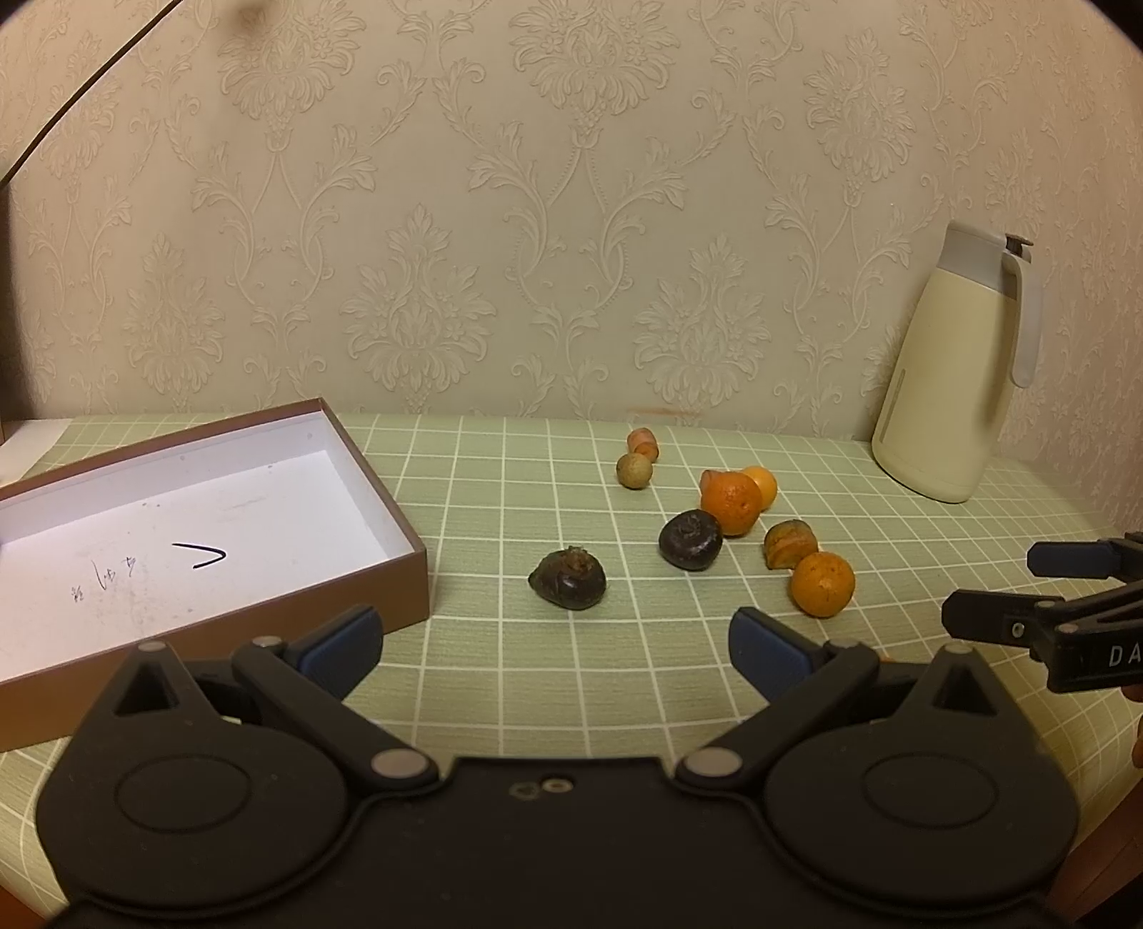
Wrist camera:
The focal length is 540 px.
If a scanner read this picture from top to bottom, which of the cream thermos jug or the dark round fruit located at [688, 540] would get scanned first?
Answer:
The cream thermos jug.
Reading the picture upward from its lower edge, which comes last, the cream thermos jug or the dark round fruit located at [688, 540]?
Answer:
The cream thermos jug.
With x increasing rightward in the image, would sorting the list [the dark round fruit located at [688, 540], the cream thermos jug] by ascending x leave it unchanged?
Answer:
Yes.
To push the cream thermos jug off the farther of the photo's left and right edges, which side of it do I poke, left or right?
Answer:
Right.
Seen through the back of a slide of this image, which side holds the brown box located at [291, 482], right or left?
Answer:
Right.
